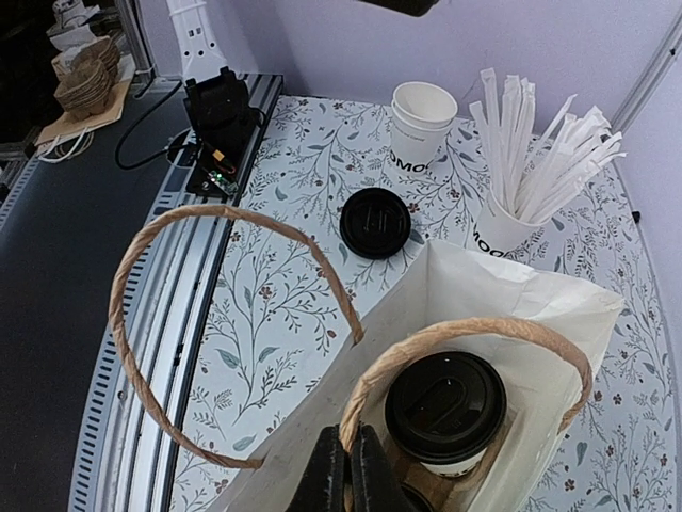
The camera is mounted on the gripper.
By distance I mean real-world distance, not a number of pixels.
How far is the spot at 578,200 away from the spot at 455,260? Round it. 51 cm
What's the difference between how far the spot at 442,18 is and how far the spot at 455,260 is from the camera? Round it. 33 cm
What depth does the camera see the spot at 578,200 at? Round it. 55 cm
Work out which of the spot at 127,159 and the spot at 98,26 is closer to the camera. the spot at 127,159
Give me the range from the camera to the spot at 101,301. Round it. 41 cm
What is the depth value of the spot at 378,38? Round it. 58 cm
